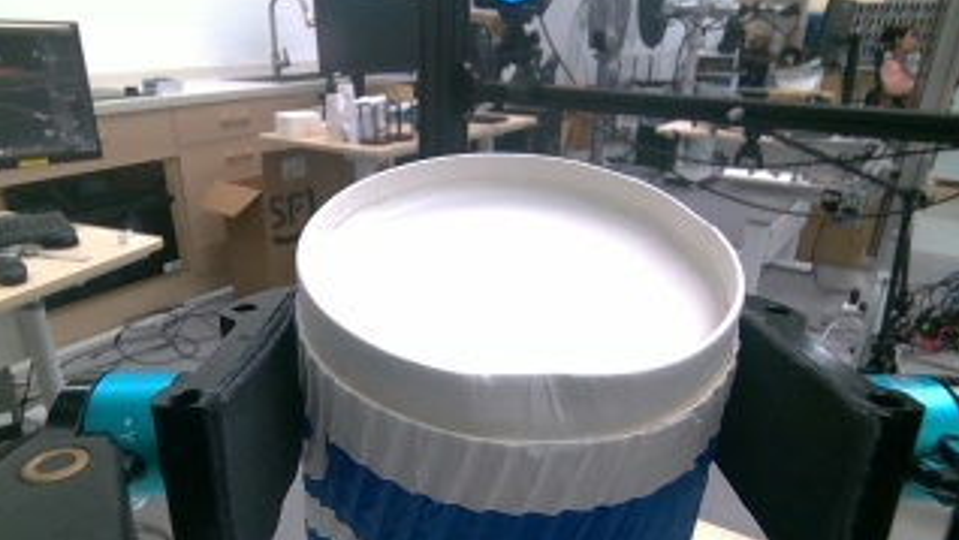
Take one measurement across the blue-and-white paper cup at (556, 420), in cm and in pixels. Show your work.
Physical span ≈ 5.2 cm
Edges: (312, 420), (719, 420)
Span in the image = 719 − 312 = 407 px
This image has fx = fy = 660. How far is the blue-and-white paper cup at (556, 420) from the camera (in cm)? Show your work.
Distance = focal length × physical span / span in the image = 660 × 5.2 / 407 = 8.4 cm
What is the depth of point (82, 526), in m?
0.060
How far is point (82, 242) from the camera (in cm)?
153.2
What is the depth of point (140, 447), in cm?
8.2
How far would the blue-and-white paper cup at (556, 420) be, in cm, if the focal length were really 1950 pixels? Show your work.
Distance = focal length × physical span / span in the image = 1950 × 5.2 / 407 = 24.9 cm
